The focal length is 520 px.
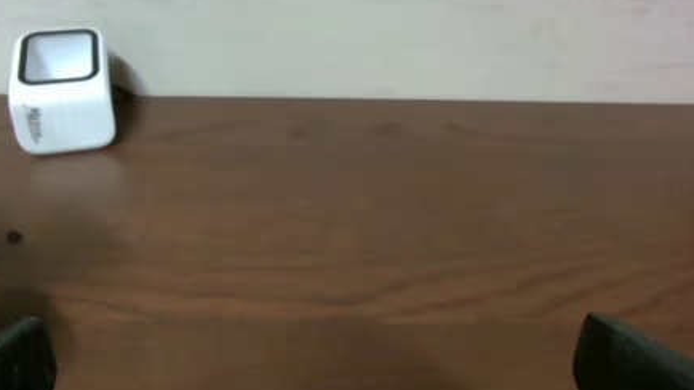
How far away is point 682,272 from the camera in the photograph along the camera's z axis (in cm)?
37.9

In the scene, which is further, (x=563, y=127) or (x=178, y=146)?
(x=563, y=127)

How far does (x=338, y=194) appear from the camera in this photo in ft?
1.434

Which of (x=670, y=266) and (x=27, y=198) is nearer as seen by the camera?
(x=670, y=266)

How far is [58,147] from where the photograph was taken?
461 mm

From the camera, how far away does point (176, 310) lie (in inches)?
12.50

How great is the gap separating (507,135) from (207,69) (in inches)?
13.21

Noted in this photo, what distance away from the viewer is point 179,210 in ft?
1.336

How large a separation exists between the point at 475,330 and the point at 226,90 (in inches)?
15.89

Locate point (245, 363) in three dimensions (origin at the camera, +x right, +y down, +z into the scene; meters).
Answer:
(-0.057, 0.094, 0.289)

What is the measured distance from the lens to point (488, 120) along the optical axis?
1.886 ft

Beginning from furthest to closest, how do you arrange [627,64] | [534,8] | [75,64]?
[627,64] → [534,8] → [75,64]

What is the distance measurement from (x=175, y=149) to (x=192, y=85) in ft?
0.429

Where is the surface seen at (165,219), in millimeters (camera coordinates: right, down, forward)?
(-142, 19, 396)

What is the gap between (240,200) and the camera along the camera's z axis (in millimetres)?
423

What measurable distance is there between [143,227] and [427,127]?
0.308 m

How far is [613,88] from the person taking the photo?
24.50 inches

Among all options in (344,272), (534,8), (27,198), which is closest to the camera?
(344,272)

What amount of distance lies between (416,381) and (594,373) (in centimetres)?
20.4

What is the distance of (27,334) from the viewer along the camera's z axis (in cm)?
8.3

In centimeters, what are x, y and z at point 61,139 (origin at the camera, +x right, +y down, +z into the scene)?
(-26.4, -5.1, 45.7)

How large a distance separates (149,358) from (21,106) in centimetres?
28.3

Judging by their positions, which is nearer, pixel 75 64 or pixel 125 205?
pixel 125 205
